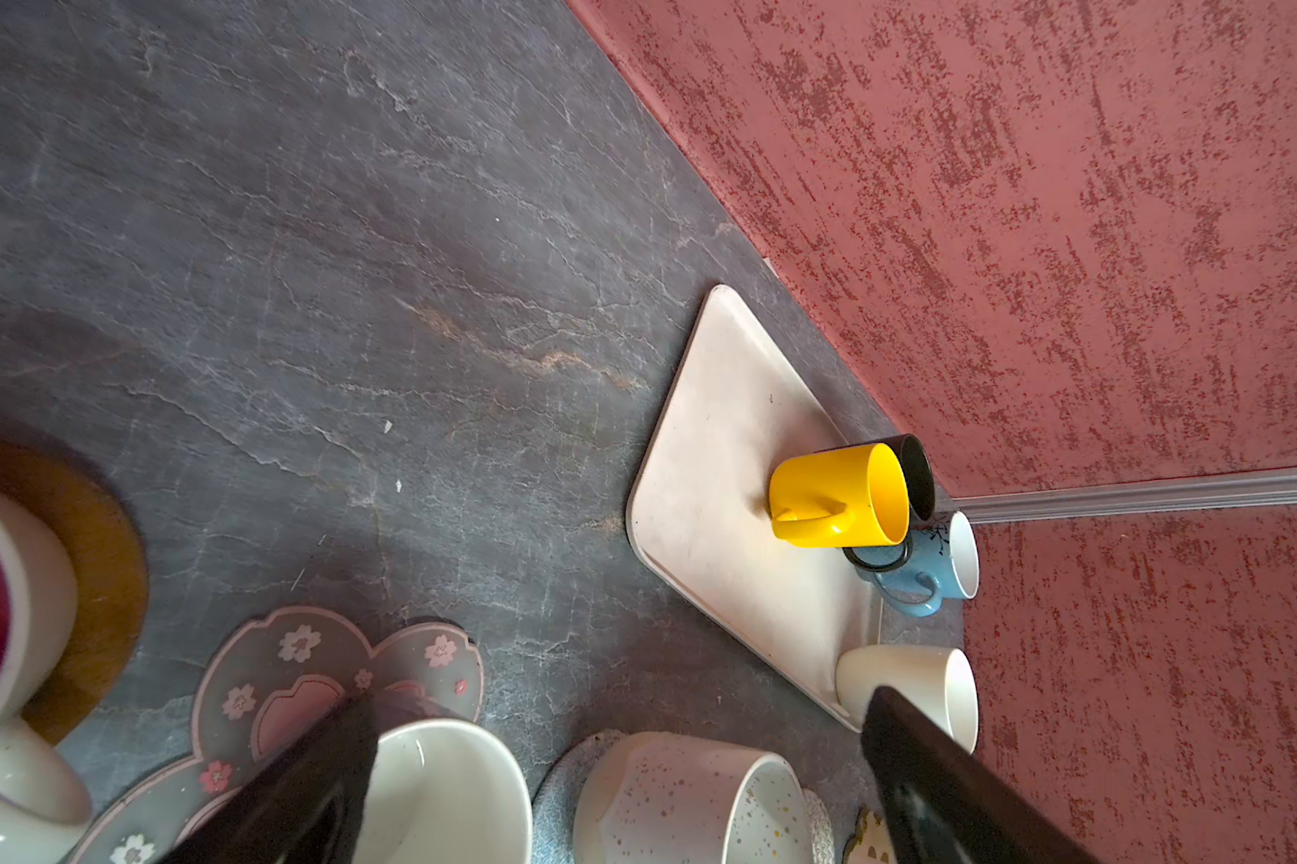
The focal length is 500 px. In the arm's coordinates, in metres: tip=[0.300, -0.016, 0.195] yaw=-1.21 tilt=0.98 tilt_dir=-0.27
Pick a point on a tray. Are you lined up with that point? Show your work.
Tray: pixel (789, 599)
Where the gripper would land if it went straight down: (351, 643)
Gap right in the image ≈ 0.377 m
Gap up in the image ≈ 0.007 m
Image right, in the arm's axes = (cos(yaw), sin(yaw)) = (cos(-1.21), sin(-1.21)) = (0.353, -0.936)
Image up, in the arm's axes = (-sin(yaw), cos(yaw)) = (0.936, 0.353)
Move = gap right · image right + gap up · image up = 0.377 · (0.353, -0.936) + 0.007 · (0.936, 0.353) = (0.140, -0.350) m
Target = tip + move = (0.300, -0.016) + (0.140, -0.350) = (0.440, -0.366) m
Distance to move = √(0.140² + (-0.350)²) = 0.377 m
Lined up (within 0.02 m)? 0.377 ≥ 0.02, so no
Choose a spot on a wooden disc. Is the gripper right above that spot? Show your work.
Wooden disc: pixel (96, 532)
Where the gripper would land if it went straight down: (351, 643)
Gap right in the image ≈ -0.089 m
Gap up in the image ≈ 0.041 m
Image right, in the arm's axes = (cos(yaw), sin(yaw)) = (cos(-1.21), sin(-1.21)) = (0.353, -0.936)
Image up, in the arm's axes = (-sin(yaw), cos(yaw)) = (0.936, 0.353)
Move = gap right · image right + gap up · image up = -0.089 · (0.353, -0.936) + 0.041 · (0.936, 0.353) = (0.007, 0.098) m
Target = tip + move = (0.300, -0.016) + (0.007, 0.098) = (0.307, 0.082) m
Distance to move = √(0.007² + 0.098²) = 0.098 m
Lined up (within 0.02 m)? 0.098 ≥ 0.02, so no
